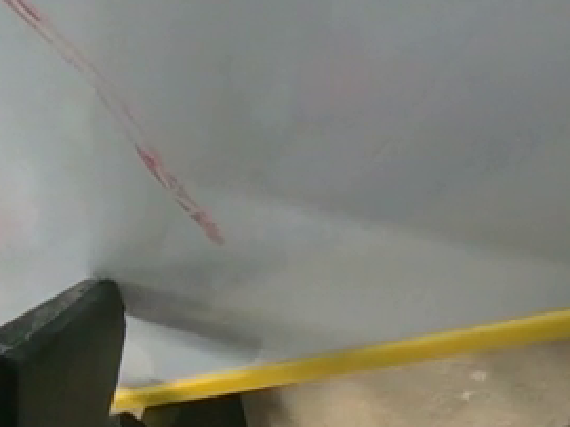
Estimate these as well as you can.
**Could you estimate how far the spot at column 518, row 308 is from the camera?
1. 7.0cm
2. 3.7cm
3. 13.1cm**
3

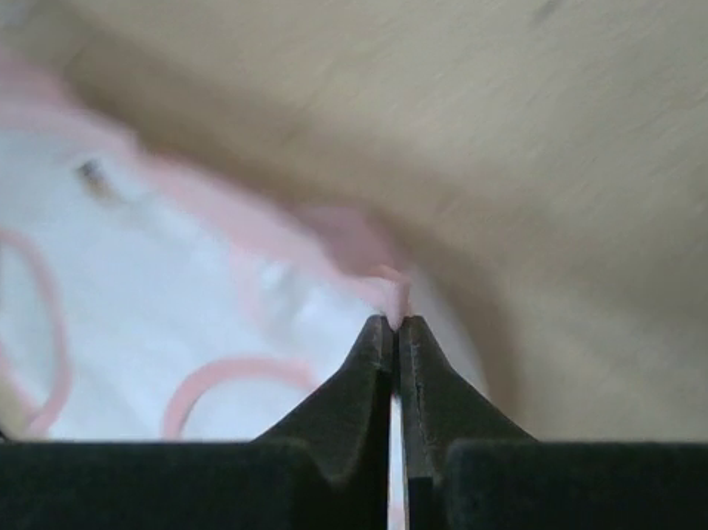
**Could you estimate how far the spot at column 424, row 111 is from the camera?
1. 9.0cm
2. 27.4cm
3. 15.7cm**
3

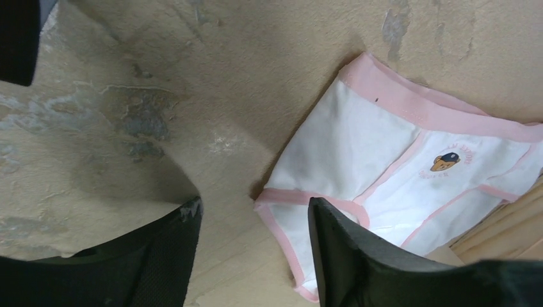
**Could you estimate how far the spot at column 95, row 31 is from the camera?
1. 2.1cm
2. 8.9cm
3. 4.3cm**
2

